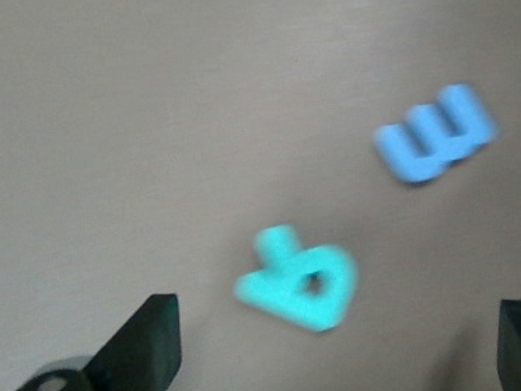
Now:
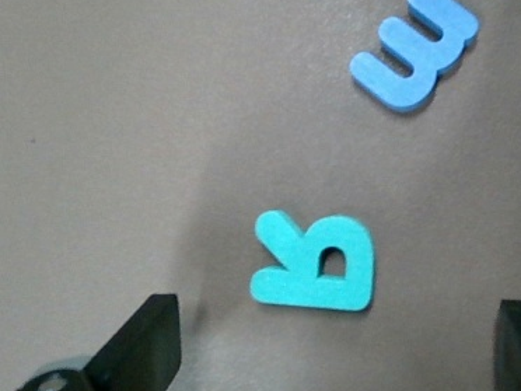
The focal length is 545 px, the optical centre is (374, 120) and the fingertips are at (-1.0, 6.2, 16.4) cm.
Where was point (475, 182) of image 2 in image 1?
[464, 239]
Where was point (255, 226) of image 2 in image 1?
[253, 239]
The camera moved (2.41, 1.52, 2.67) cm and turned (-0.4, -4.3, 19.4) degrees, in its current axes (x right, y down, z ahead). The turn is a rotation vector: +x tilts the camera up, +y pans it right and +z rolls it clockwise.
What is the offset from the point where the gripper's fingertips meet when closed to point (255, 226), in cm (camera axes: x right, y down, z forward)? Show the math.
In image 1: (253, 239)
Lens distortion: small
With the camera's turn undone = (253, 239) rotated by (0.4, 4.3, -19.4) degrees = (340, 260)
Parallax in x = 340 − 255 = 85 px
Pixels from centre = 340 − 374 = -34 px
Depth = (focal length × move right − pixels from centre × move ahead) / parallax = (545 × 2.41 − (-34) × 2.67) / 85 = (1313.45 − (-90.78)) / 85 = 1404.23 / 85 = 16.5 cm
Right of the camera = (x − centre x) × depth / focal length = (255 − 374) × 16.5 / 545 = -3.6 cm
Down from the camera = (y − centre y) × depth / focal length = (226 − 120) × 16.5 / 545 = 3.2 cm
From the fingertips = (right, down, depth) − fingertips = (-3.6, 3.2, 16.5) − (-1.0, 6.2, 16.4) = (-2.6, -3.0, 0.1) cm
Between the fingers? no
